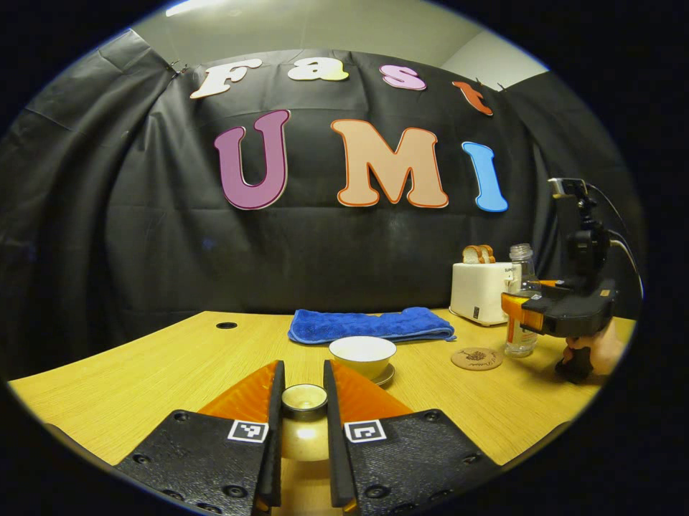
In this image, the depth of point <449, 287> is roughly 66.1 cm.
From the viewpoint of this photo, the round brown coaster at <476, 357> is 30.4 cm away.
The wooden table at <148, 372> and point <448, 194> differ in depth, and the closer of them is the wooden table at <148, 372>.
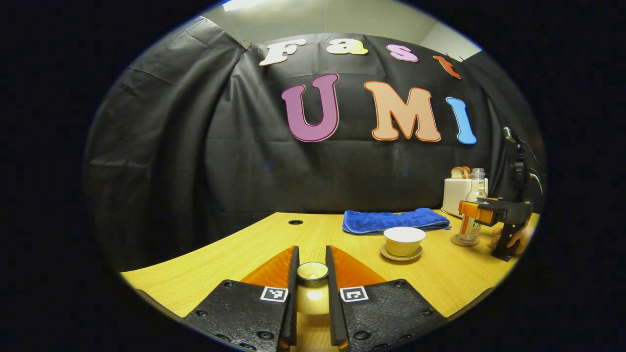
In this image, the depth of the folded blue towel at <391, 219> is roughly 41.6 cm.
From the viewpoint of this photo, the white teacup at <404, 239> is 23.0 cm away.
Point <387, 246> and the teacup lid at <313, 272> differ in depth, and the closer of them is the teacup lid at <313, 272>.
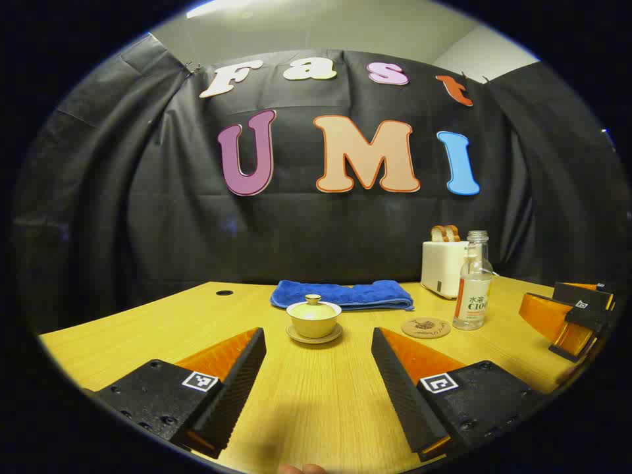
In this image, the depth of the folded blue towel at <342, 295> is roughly 45.6 cm.
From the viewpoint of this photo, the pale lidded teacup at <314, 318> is 28.2 cm away.
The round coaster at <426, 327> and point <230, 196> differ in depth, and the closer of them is the round coaster at <426, 327>.
